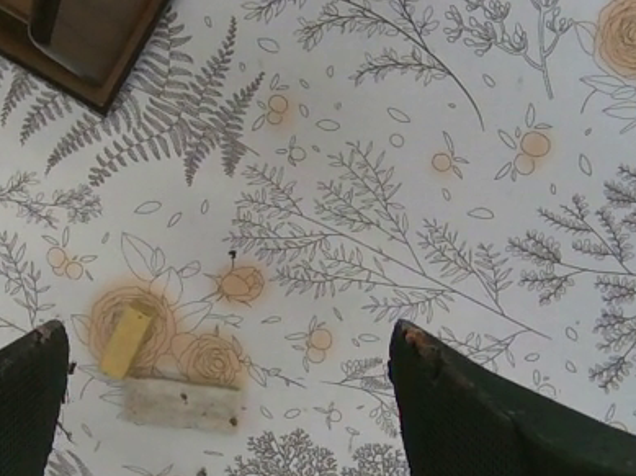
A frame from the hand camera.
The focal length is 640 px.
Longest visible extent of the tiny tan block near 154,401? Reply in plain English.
Maybe 2.0 inches.
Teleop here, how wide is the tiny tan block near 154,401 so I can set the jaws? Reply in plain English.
I'd estimate 0.8 inches.
